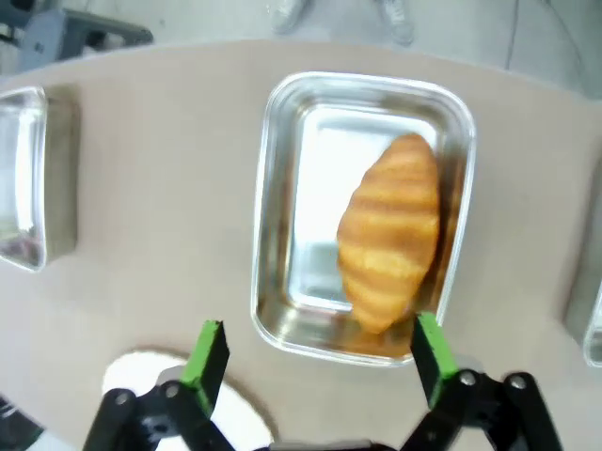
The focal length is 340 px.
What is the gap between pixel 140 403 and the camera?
0.292 ft

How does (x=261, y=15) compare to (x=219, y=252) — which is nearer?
(x=219, y=252)

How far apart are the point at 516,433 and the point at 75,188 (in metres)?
0.387

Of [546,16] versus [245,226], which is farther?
[546,16]

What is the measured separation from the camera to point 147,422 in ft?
0.280

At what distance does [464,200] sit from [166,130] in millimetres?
238

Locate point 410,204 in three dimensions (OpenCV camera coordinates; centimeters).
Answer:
(7.0, -1.8, 21.0)

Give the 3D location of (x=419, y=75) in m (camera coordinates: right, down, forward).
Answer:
(0.088, -0.117, 0.224)

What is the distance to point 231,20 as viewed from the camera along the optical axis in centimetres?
109.9

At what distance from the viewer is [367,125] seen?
237mm

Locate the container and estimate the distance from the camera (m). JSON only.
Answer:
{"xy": [279, 179], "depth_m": 0.230}

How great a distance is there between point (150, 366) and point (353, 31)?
1.106 metres

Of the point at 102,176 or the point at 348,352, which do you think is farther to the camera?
the point at 102,176

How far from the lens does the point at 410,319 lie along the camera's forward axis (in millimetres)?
246

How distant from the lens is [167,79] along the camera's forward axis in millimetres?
256

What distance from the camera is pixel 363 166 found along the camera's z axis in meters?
0.247

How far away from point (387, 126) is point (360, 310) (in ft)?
0.442

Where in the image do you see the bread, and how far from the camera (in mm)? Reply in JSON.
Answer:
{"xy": [390, 230], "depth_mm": 210}

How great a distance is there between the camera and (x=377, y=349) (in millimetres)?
226
